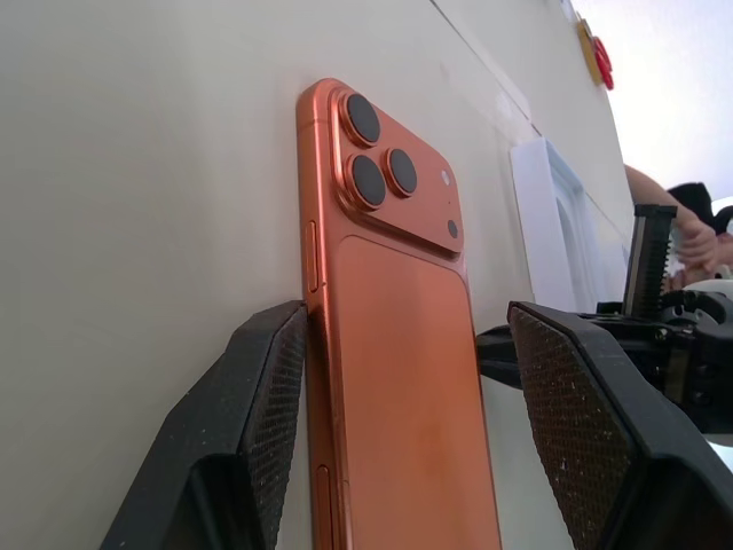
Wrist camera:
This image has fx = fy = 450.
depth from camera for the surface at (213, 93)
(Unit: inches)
3.9 in
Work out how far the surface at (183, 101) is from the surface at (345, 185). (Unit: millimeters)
41 mm
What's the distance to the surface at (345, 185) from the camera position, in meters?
0.115 m
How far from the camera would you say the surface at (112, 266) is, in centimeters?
7.6 cm
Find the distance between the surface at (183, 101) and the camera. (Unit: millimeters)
94 mm
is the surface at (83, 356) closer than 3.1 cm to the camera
No
